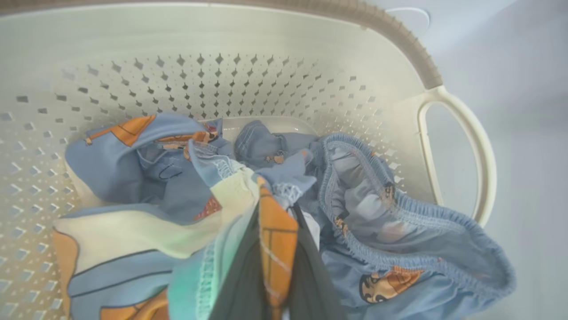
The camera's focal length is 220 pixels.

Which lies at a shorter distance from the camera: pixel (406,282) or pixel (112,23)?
Pixel (112,23) is closest.

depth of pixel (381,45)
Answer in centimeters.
Around 15.0 cm.

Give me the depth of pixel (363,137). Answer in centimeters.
About 22.8 cm from the camera.

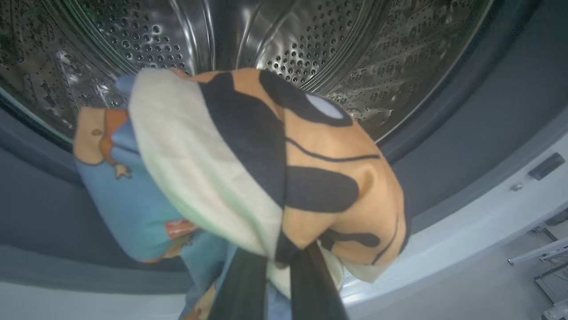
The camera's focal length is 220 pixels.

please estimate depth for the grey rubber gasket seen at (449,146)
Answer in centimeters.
It's roughly 15.7 cm from the lens.

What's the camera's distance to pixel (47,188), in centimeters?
12.8 cm or so.

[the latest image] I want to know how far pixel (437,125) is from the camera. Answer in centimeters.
The depth is 17.1 cm.

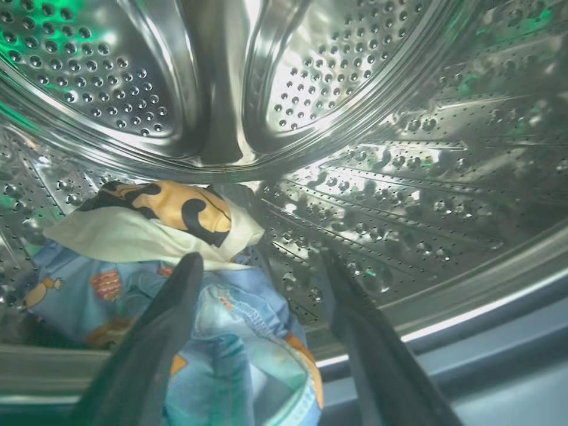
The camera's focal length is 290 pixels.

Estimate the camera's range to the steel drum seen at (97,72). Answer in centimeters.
Its depth is about 25.7 cm.

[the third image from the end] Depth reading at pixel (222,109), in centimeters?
That's 21.0 cm.

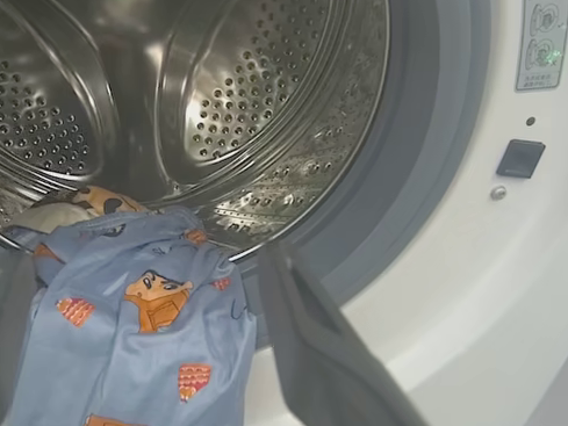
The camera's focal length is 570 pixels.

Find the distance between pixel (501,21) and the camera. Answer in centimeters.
Depth: 29.8 cm.

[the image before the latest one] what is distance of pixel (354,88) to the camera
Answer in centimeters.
32.7 cm from the camera.

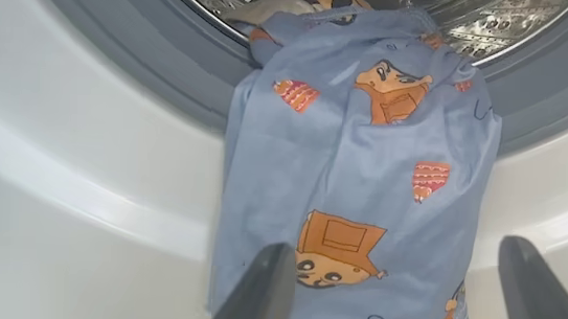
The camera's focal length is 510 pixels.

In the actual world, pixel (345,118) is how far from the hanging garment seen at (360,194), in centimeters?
They're about 3.7 cm apart.

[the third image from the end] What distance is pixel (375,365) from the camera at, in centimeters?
Roughly 6.4 cm from the viewpoint.

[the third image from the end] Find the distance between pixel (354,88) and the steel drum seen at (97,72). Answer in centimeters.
The distance is about 26.4 cm.

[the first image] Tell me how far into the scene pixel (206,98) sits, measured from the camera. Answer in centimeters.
About 18.5 cm from the camera.

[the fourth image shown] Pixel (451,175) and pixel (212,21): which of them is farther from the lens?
Farther: pixel (212,21)

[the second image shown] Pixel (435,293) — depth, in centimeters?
Approximately 20.2 cm.

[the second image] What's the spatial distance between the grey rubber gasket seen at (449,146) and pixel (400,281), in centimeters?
About 13.4 cm apart.

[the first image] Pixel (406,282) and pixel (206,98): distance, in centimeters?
Straight line: 20.6 cm.

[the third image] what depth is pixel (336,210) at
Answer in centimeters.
Approximately 31.2 cm.

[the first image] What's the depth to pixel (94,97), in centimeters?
That's 14.4 cm.

